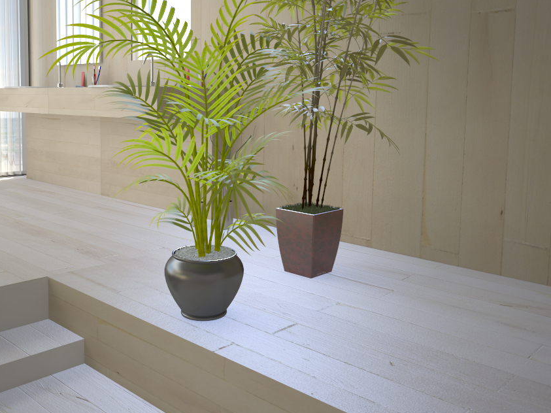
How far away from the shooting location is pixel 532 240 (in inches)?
93.3

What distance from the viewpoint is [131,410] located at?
1.86m

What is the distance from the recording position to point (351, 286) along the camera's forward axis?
2.27 meters

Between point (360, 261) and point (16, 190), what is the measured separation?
2.93 meters

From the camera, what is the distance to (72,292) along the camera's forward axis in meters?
2.17

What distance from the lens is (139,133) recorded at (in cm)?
383

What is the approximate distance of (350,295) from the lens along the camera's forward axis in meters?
2.17

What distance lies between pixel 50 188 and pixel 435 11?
325cm

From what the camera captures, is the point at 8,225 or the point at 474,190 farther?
the point at 8,225

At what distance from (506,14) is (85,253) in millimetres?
2080

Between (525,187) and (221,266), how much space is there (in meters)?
1.32

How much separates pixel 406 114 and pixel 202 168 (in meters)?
1.25

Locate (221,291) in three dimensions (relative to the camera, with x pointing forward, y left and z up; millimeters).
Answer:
(1818, 167, -261)

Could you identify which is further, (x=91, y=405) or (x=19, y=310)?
(x=19, y=310)

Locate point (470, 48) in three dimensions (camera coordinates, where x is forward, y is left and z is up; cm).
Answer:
(242, -82, 67)

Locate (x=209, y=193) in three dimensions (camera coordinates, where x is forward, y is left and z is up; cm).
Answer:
(343, 39, 8)

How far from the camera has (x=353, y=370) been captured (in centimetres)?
158

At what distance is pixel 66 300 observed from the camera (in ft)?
7.23

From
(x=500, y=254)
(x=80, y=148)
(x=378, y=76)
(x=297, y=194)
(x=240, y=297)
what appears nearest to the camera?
(x=240, y=297)

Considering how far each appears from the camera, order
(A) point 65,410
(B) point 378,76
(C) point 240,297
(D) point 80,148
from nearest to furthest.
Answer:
(A) point 65,410 → (C) point 240,297 → (B) point 378,76 → (D) point 80,148

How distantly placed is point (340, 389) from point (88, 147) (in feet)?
10.9

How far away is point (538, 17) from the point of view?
2232mm

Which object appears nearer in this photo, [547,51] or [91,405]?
[91,405]
